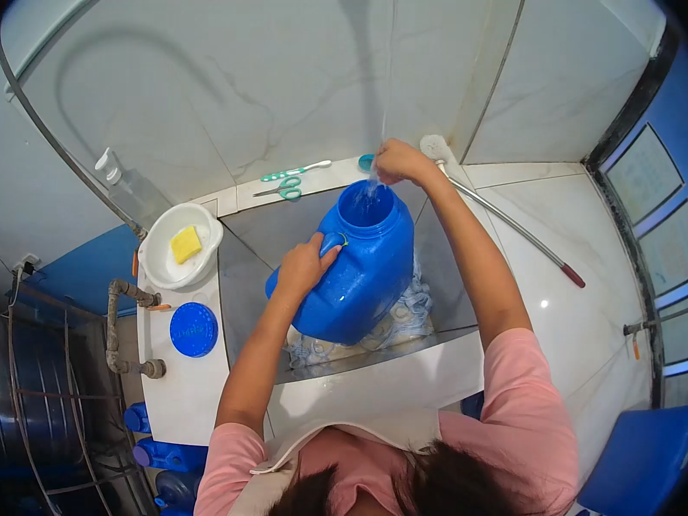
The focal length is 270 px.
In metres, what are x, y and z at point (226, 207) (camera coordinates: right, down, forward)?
(-0.292, -0.126, 0.609)

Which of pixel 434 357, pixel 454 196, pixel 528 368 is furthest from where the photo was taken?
pixel 434 357

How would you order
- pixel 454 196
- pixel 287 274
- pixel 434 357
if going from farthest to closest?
pixel 434 357 → pixel 287 274 → pixel 454 196

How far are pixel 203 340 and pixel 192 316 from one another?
0.06 metres

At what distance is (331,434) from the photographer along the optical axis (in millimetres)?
289

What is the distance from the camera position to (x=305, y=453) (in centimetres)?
24.3

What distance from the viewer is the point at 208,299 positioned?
1.698 feet

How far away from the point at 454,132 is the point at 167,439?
1.02m

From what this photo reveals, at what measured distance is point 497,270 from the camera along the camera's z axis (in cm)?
28.8

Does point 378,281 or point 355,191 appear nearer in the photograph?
point 355,191

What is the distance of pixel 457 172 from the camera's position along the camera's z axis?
0.63 m

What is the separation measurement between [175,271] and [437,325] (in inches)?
31.64

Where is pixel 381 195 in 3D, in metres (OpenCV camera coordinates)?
(0.068, -0.114, 0.472)

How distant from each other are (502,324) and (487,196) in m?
0.45

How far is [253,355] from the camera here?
343 mm

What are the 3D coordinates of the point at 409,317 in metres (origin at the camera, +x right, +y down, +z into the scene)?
(0.231, 0.208, 0.894)

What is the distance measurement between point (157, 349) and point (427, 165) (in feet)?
2.17

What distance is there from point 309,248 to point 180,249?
0.35m

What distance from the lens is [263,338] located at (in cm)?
35.8

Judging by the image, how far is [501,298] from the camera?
281 mm

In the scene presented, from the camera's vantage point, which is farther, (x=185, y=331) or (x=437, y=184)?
(x=185, y=331)

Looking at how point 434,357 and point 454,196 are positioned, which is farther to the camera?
point 434,357

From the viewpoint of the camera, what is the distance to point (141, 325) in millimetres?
496
